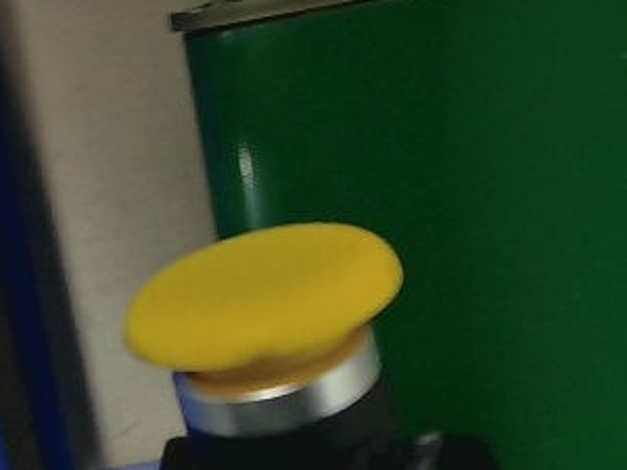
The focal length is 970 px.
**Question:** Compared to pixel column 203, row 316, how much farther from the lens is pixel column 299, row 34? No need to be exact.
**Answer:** 0.11 m more distance.

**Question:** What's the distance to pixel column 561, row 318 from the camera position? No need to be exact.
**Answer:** 0.28 m.

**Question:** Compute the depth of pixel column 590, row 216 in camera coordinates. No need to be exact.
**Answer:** I'd say 0.27 m.

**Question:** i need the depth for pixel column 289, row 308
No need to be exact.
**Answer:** That's 0.14 m.

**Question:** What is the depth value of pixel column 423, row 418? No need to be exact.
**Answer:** Roughly 0.28 m from the viewpoint.

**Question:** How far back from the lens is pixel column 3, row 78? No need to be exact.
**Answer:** Maybe 0.31 m.

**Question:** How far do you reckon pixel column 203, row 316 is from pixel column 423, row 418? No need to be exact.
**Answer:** approx 0.15 m

